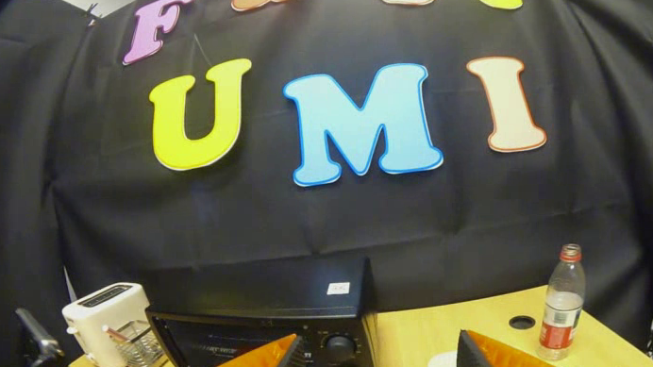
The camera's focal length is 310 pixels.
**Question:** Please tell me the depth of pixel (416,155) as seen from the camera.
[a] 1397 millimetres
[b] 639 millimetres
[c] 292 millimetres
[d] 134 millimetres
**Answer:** b

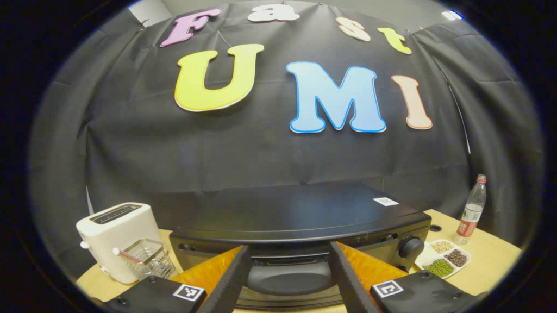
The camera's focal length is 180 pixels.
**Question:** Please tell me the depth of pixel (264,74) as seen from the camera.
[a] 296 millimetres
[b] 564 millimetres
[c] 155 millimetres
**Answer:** b

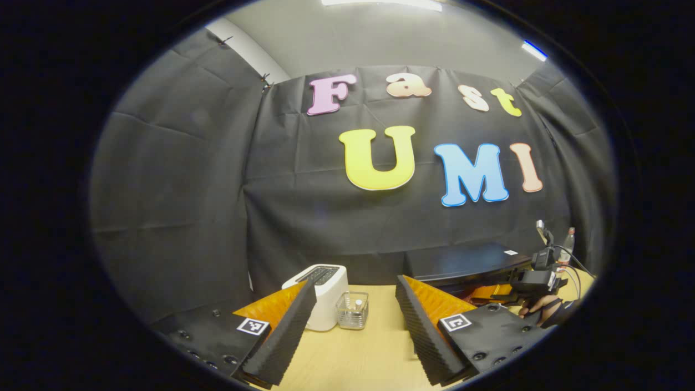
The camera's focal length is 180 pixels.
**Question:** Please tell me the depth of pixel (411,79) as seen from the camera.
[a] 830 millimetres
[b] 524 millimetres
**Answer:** a

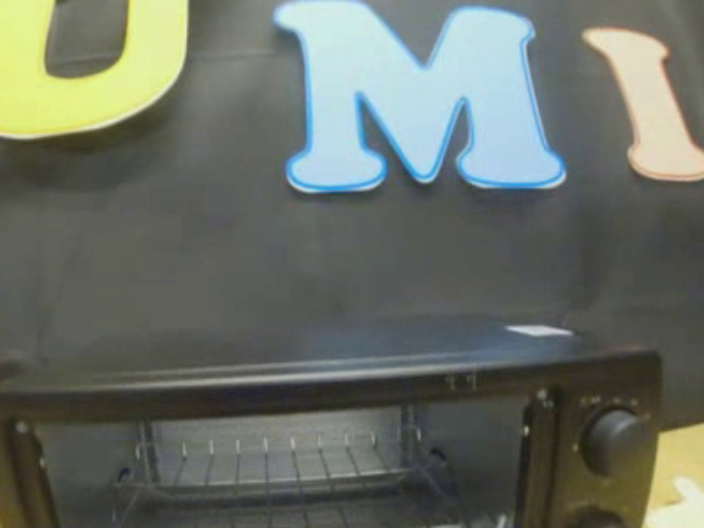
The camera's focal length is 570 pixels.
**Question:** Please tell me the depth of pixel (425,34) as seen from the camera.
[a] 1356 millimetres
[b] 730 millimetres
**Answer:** b

